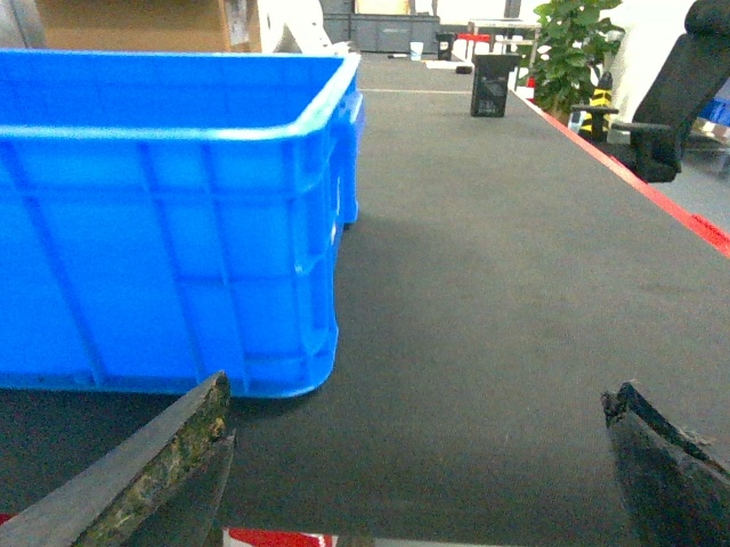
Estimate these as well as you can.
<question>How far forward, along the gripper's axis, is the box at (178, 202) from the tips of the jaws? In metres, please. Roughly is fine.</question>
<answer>0.13 metres</answer>
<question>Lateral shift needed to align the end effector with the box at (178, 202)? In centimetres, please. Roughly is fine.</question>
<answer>11 centimetres to the left</answer>
